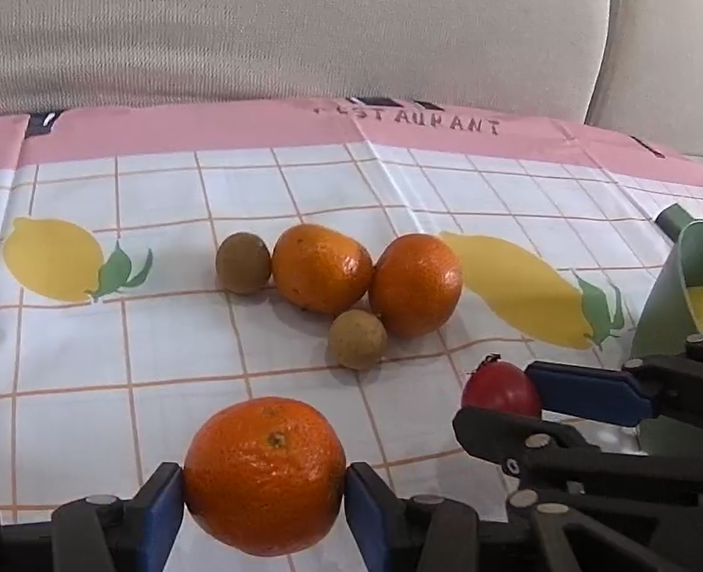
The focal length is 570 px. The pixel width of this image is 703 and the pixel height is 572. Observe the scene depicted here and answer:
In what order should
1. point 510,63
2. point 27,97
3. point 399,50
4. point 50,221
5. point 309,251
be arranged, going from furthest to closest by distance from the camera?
point 510,63 → point 399,50 → point 27,97 → point 50,221 → point 309,251

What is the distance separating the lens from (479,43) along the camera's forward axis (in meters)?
0.501

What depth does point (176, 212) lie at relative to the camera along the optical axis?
0.987ft

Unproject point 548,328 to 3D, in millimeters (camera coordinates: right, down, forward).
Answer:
(111, 22, 306)

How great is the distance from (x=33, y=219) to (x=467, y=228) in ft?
0.833

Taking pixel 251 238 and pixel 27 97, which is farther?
pixel 27 97

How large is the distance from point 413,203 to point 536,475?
23.1 centimetres

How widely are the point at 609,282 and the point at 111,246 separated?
0.306 metres

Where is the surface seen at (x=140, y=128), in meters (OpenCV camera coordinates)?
(-0.140, -0.110, 0.360)

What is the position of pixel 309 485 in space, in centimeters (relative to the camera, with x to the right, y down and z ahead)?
(-1.0, 4.9, 13.4)

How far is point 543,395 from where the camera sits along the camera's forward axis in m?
0.206

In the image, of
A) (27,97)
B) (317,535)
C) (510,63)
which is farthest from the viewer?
(510,63)

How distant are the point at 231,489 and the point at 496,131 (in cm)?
41.9

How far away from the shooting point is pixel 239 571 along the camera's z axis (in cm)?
18.4

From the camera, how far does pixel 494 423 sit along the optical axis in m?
0.178

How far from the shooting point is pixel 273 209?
31.9cm

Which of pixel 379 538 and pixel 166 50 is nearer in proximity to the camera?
pixel 379 538

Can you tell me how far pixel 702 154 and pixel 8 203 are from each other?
2.660ft

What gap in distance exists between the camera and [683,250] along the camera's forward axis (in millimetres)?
280

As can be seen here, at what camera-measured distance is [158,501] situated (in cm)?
11.0

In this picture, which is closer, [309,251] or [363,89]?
[309,251]

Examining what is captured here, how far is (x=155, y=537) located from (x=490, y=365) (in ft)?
0.484

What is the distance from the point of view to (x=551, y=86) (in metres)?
0.553
